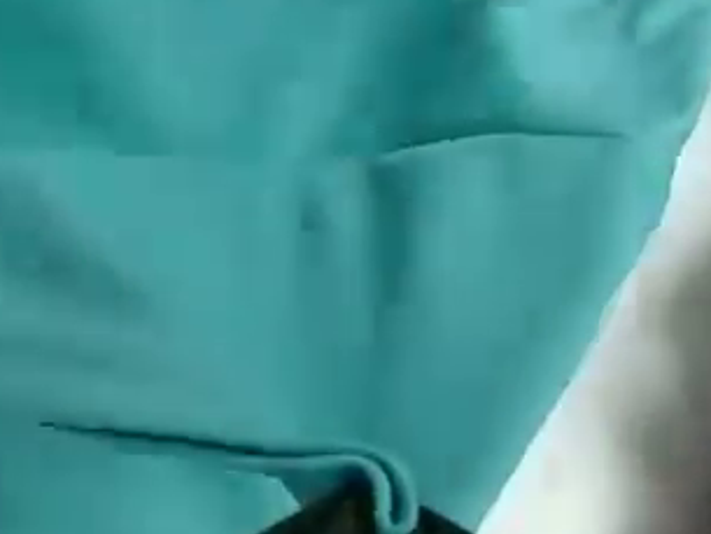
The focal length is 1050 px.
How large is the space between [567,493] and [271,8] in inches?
5.40

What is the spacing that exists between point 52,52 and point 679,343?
0.16 m

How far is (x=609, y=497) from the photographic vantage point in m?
0.26

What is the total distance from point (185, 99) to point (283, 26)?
0.093ft

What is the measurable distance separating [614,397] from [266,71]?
0.378 feet

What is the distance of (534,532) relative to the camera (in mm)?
259

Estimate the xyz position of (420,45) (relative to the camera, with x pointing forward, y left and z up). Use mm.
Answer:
(251, -15, 51)

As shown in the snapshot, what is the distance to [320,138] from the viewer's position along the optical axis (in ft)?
0.83

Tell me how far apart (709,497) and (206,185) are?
0.481 ft

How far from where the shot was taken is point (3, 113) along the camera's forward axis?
253 mm

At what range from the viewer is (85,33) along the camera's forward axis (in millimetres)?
249

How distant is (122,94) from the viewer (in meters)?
0.25

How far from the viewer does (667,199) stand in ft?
0.84

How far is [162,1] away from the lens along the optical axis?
250 mm

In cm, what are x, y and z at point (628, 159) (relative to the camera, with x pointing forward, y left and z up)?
(23.5, -6.1, 2.4)

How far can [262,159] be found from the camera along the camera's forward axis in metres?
0.25

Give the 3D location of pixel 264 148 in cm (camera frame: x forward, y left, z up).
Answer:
(25.2, 2.1, 2.7)

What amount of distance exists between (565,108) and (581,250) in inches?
1.27
